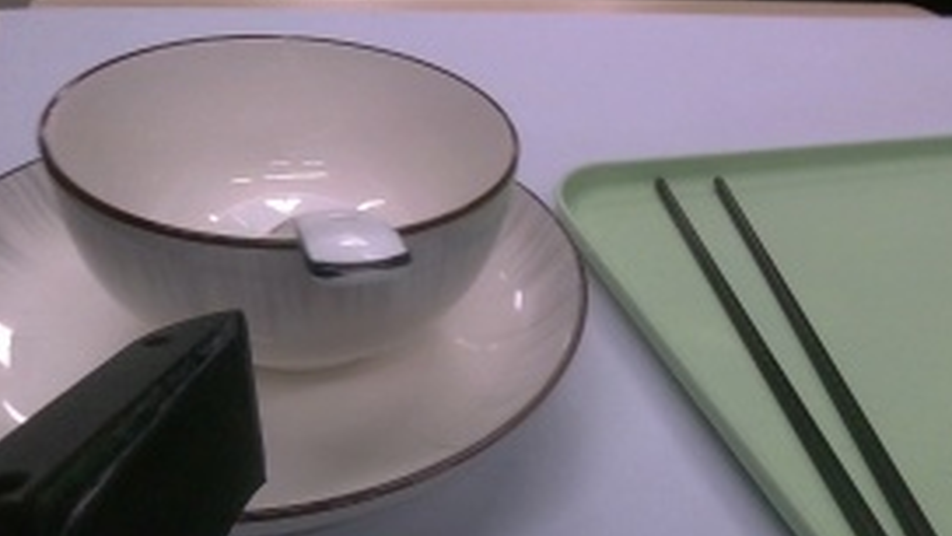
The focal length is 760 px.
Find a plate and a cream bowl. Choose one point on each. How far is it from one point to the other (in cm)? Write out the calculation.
Plate: at (1, 320), depth ≈ 20.8 cm
Cream bowl: at (285, 169), depth ≈ 23.9 cm
Offset in the image plane ≈ 8.3 cm
Depth offset = 23.9 - 20.8 = 3.1 cm
Total distance = √(offset in the image plane² + depth offset²) = √(8.3² + 3.1²) = 8.9 cm
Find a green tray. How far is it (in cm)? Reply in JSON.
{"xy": [929, 229], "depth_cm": 34.8}
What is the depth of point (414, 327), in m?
0.192
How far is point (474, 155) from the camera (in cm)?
21.8
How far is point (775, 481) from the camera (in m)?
0.204
